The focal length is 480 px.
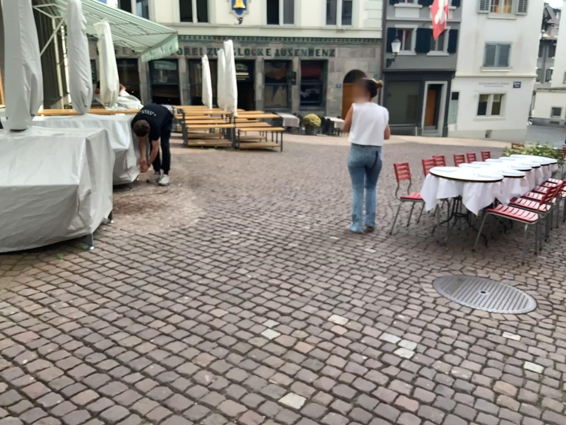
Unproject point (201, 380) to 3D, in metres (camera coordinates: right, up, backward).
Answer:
(-0.37, -0.79, -2.25)

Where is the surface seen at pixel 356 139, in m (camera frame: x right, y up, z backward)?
(0.79, 0.74, -4.82)

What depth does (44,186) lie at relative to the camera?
351 centimetres

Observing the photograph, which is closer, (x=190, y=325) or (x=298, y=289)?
(x=190, y=325)

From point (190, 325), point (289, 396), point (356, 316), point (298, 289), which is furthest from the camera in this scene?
point (298, 289)

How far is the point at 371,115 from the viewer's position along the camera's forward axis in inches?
186

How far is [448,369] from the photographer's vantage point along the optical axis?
2.52 m

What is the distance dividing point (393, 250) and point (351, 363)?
219 centimetres

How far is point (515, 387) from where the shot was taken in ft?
7.85

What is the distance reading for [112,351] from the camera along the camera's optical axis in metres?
2.45

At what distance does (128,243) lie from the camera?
414 cm

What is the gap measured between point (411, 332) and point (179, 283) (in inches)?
62.9

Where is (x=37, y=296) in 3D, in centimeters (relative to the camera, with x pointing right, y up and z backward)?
(-154, -54, -304)

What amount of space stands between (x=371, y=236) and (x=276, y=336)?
7.96 ft

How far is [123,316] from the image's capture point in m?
2.83

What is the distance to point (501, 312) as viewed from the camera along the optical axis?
3.30 metres

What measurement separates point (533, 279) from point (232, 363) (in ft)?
9.65

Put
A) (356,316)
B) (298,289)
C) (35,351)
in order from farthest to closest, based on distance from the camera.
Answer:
(298,289) → (356,316) → (35,351)

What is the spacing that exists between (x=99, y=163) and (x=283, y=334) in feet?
8.12

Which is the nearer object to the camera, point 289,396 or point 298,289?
point 289,396

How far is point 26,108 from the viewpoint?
394 cm

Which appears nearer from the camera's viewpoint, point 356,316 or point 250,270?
point 356,316

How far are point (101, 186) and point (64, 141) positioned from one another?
20.4 inches
